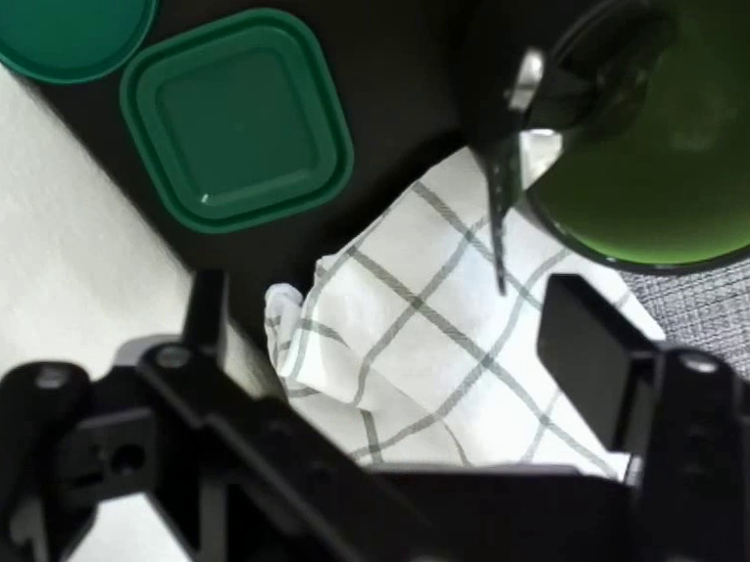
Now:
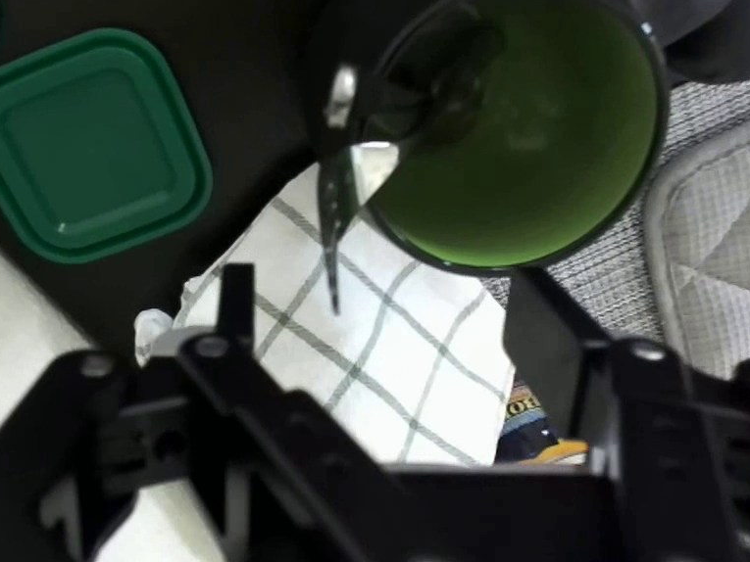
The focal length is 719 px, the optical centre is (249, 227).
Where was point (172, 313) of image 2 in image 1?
[303, 289]
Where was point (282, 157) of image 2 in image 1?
[428, 141]
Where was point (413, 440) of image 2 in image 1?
[542, 436]
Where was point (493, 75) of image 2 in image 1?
[660, 67]
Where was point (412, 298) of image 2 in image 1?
hidden
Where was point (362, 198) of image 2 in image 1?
[525, 184]
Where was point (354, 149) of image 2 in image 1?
[523, 134]
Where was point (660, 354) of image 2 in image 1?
on the gripper
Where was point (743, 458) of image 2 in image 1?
on the gripper
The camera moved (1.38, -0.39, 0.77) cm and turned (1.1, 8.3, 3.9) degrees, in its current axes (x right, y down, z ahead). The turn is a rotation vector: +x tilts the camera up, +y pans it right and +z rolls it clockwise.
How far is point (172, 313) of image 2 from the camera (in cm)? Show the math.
In image 1: (303, 289)
Lens distortion: small
With the camera's turn undone = (303, 289) rotated by (-1.1, -8.3, -3.9) degrees = (203, 303)
Parallax in x = 203 - 172 = 31 px
Pixels from centre = 203 - 249 = -46 px
Depth = (focal length × move right - pixels from centre × move ahead) / parallax = (719 × 1.38 - (-46) × 0.77) / 31 = (992.22 - (-35.42)) / 31 = 1027.64 / 31 = 33.1 cm
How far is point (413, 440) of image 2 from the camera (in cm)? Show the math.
In image 1: (542, 436)
Lens distortion: small
With the camera's turn undone = (542, 436) rotated by (-1.1, -8.3, -3.9) degrees = (441, 425)
Parallax in x = 441 - 413 = 28 px
Pixels from centre = 441 - 249 = 192 px
Depth = (focal length × move right - pixels from centre × move ahead) / parallax = (719 × 1.38 - 192 × 0.77) / 28 = (992.22 - 147.84) / 28 = 844.38 / 28 = 30.2 cm
